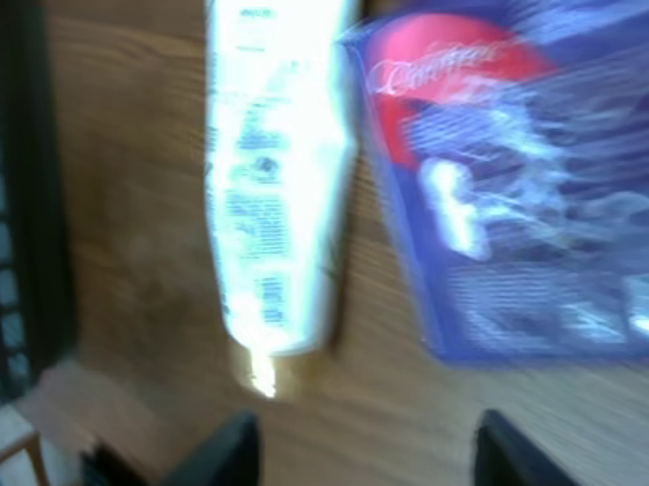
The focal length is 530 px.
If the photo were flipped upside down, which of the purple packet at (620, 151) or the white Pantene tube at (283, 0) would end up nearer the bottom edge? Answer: the white Pantene tube
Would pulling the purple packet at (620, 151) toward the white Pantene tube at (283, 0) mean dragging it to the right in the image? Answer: no
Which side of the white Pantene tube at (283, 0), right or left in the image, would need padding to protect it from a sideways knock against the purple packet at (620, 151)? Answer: right
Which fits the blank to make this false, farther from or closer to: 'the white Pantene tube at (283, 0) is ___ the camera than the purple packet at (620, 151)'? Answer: closer to
